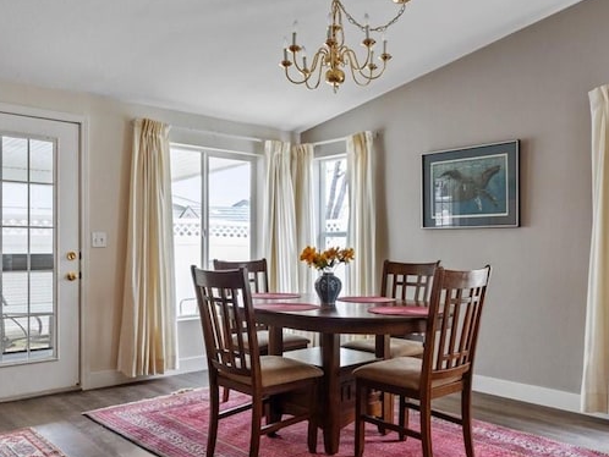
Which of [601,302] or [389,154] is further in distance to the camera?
[389,154]

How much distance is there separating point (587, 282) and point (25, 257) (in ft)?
12.7

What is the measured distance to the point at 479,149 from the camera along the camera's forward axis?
4.14 metres

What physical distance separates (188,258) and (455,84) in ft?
8.77

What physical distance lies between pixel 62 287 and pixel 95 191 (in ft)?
2.56

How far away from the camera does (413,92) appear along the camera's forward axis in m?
4.63

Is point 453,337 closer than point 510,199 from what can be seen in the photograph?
Yes

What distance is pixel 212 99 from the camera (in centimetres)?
458

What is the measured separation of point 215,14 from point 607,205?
2.68 m

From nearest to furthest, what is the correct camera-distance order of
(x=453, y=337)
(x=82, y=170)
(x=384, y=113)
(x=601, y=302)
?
(x=453, y=337)
(x=601, y=302)
(x=82, y=170)
(x=384, y=113)

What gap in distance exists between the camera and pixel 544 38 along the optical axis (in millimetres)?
3862

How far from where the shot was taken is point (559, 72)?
3.78 m

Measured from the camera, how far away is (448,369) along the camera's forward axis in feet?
8.37

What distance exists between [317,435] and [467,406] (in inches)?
32.8

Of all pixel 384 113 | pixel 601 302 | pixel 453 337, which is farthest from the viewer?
pixel 384 113

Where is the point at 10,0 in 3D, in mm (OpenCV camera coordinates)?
(-1570, -1216, 2871)

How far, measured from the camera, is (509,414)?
3531 mm

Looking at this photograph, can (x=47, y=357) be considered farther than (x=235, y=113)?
No

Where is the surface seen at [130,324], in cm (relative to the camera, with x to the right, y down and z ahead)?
(-136, 75, 415)

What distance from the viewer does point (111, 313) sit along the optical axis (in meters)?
4.20

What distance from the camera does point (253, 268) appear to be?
13.5 ft

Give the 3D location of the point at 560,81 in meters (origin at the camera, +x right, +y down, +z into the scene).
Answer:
(1.74, -1.00, 3.77)

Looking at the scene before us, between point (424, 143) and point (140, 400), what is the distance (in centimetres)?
300
